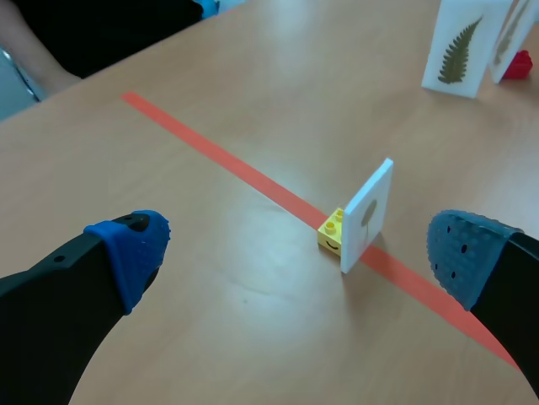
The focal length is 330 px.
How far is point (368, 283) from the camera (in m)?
0.262
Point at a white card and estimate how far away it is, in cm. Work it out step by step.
Location: (468, 24)
Edges: (433, 35), (492, 49)
Size in the image = √((492 - 433)² + (49 - 35)²) = 61 px
Physical size ≈ 6.3 cm
Distance = focal length × physical size / size in the image = 330 × 6.3 / 61 = 34.1 cm
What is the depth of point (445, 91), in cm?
40.6
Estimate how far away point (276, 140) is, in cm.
37.6
